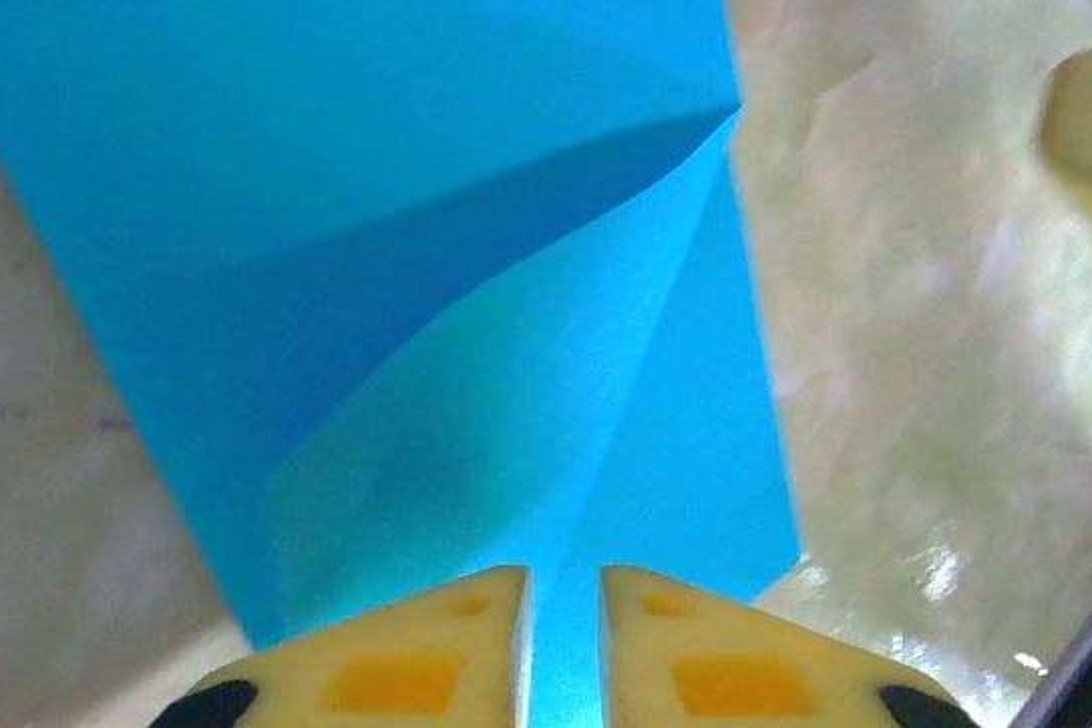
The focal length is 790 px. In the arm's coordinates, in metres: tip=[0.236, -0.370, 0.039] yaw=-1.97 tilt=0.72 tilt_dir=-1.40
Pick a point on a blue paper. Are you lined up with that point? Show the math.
Blue paper: at (356, 109)
Spot straight below the gripper: (466, 493)
Offset right in the picture ≈ -0.015 m
Offset up in the picture ≈ 0.053 m
Picture right, in the arm's axes = (cos(yaw), sin(yaw)) = (cos(-1.97), sin(-1.97)) = (-0.389, -0.921)
Picture up, in the arm's axes = (-sin(yaw), cos(yaw)) = (0.921, -0.389)
Move = offset right * picture right + offset up * picture up = -0.015 * (-0.389, -0.921) + 0.053 * (0.921, -0.389) = (0.055, -0.007) m
New position = tip + move = (0.236, -0.370) + (0.055, -0.007) = (0.291, -0.377) m
Length of the move = sqrt(0.055^2 + (-0.007)^2) = 0.055 m
Lined up (within 0.02 m)? 0.055 >= 0.02, so no
